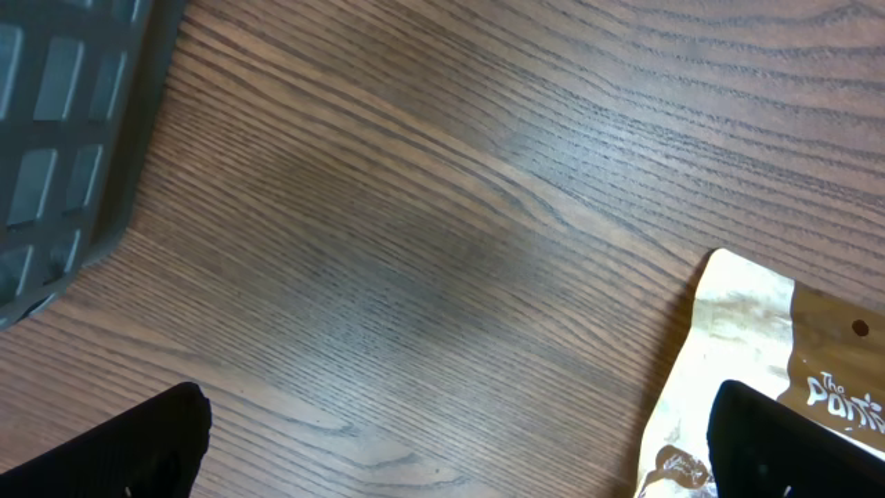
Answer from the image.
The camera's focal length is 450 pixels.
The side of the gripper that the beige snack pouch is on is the right.
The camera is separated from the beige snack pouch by 22 centimetres.
